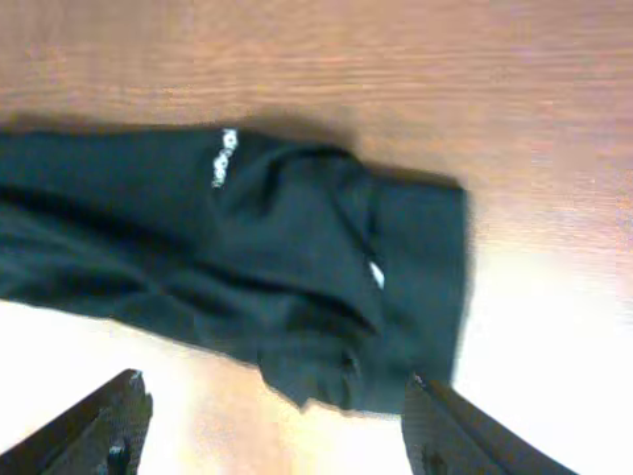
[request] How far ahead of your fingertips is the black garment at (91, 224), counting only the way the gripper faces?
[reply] 26.7 centimeters
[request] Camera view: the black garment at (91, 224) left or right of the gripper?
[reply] left
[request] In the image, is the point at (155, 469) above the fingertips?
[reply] no
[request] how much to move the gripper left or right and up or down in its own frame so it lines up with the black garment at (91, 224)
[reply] 16.0 centimeters to the left; 7.3 centimeters down
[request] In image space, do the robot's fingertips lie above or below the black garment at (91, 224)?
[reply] below
